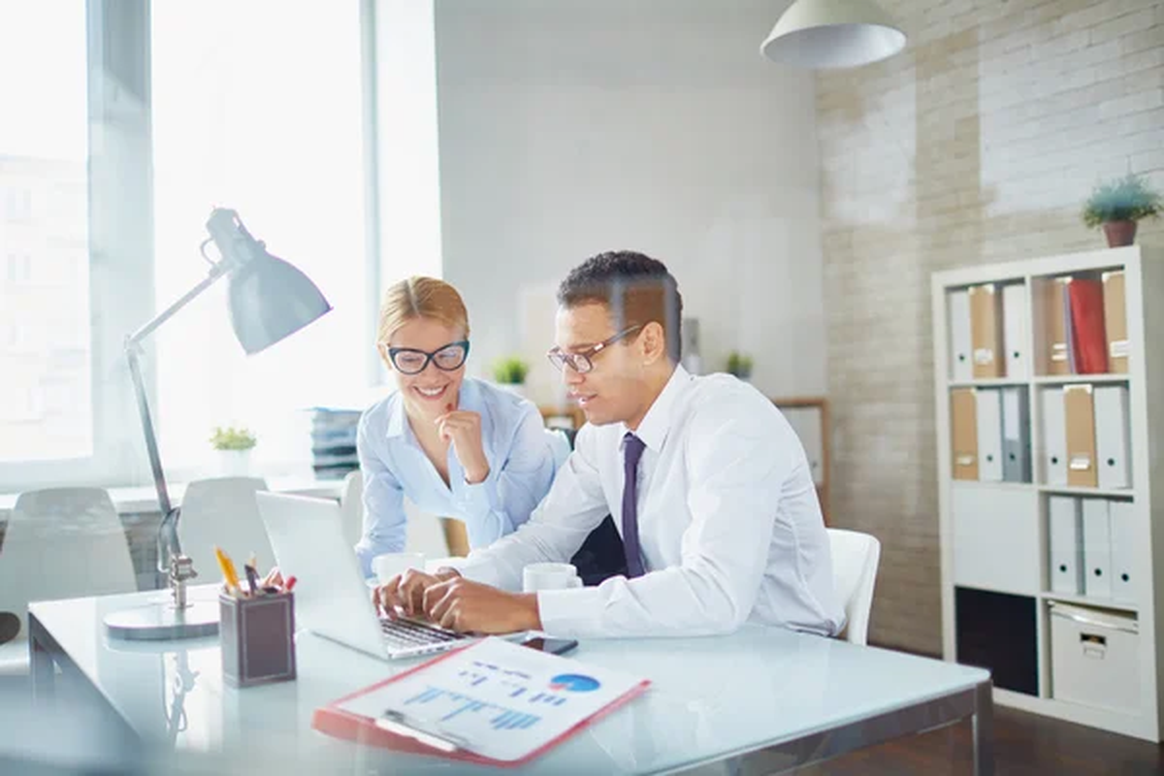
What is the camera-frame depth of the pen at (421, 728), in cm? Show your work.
Opposite edges: (381, 715), (470, 750)
Physical size parallel to the image plane ~ 7.4 cm
Size in the image = sqrt((470 - 381)**2 + (750 - 715)**2) = 96 px
Focal length ~ 1030 px
Depth = focal length * physical size / size in the image = 1030 * 7.4 / 96 = 79.4 cm
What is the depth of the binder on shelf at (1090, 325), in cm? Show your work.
Opposite edges: (1084, 276), (1092, 374)
Physical size parallel to the image plane ~ 23.5 cm
Size in the image = sqrt((1092 - 1084)**2 + (374 - 276)**2) = 98 px
Depth = focal length * physical size / size in the image = 1030 * 23.5 / 98 = 247.0 cm
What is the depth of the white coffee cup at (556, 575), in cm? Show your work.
Opposite edges: (522, 583), (580, 577)
Physical size parallel to the image plane ~ 7.1 cm
Size in the image = sqrt((580 - 522)**2 + (583 - 577)**2) = 58 px
Depth = focal length * physical size / size in the image = 1030 * 7.1 / 58 = 126.1 cm
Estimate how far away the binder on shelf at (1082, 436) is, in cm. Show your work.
Opposite edges: (1077, 385), (1082, 488)
Physical size parallel to the image plane ~ 24.8 cm
Size in the image = sqrt((1082 - 1077)**2 + (488 - 385)**2) = 103 px
Depth = focal length * physical size / size in the image = 1030 * 24.8 / 103 = 248.0 cm
